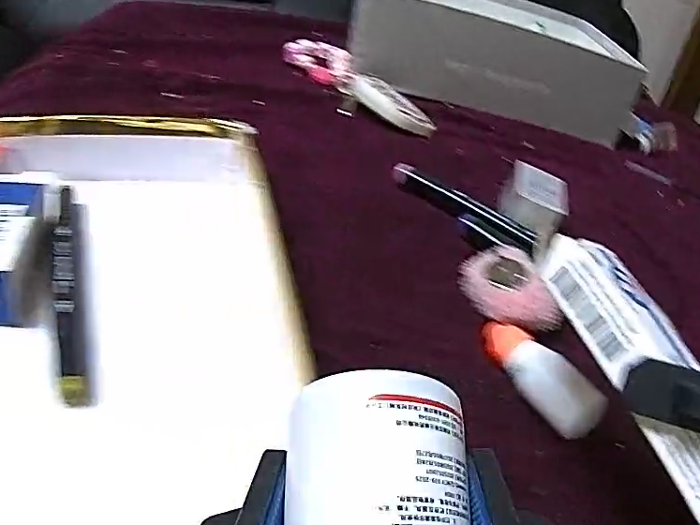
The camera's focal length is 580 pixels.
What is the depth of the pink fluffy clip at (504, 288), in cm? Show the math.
Actual size ≈ 5.2 cm
Edges: (483, 252), (530, 331)
Apparent size = √((530 - 483)² + (331 - 252)²) = 92 px
Distance = focal length × actual size / apparent size = 580 × 5.2 / 92 = 32.8 cm
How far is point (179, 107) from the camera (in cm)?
41.8
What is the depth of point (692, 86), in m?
1.538
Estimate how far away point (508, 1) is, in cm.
61.3
